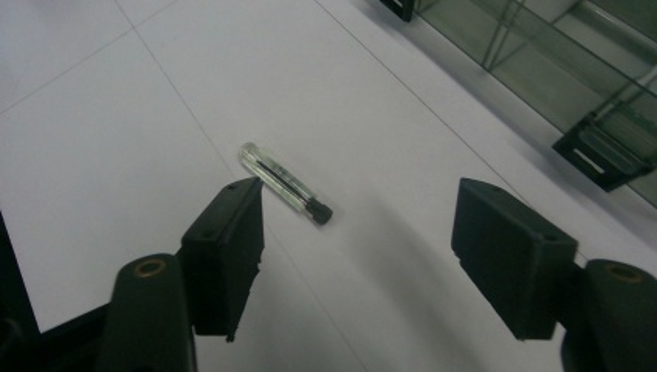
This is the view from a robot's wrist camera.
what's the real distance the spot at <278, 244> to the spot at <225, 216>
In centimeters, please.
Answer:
about 7.4 cm
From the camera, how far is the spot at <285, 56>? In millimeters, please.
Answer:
about 180 mm
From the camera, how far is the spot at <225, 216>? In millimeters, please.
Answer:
about 76 mm
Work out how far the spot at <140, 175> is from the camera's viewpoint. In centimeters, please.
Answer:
about 16.8 cm
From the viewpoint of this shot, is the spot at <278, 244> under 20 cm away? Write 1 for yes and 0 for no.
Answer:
1
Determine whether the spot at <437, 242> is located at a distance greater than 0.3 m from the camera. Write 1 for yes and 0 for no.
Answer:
0
